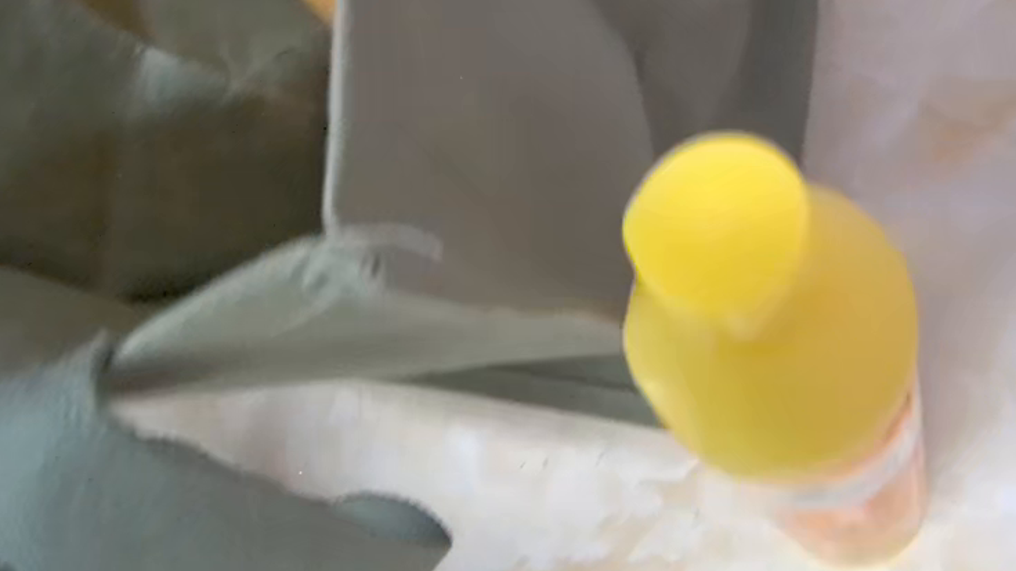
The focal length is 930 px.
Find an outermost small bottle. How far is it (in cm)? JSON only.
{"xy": [773, 304], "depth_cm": 13.9}
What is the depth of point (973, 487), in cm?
33.1
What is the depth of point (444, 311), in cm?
14.4
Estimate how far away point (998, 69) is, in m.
0.374
